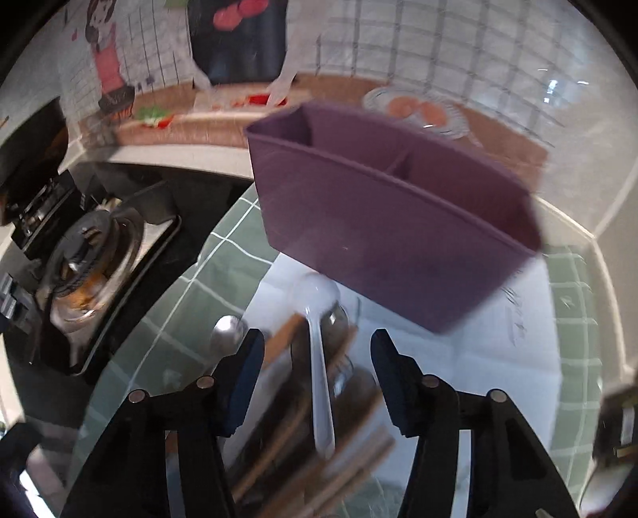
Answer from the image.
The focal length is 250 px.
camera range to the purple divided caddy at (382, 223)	12.3 centimetres
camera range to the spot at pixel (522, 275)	19.9 centimetres
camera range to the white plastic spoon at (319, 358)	15.1 centimetres
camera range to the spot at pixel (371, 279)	16.5 centimetres
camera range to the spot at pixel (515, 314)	17.3 centimetres
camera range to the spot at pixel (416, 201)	10.1 centimetres
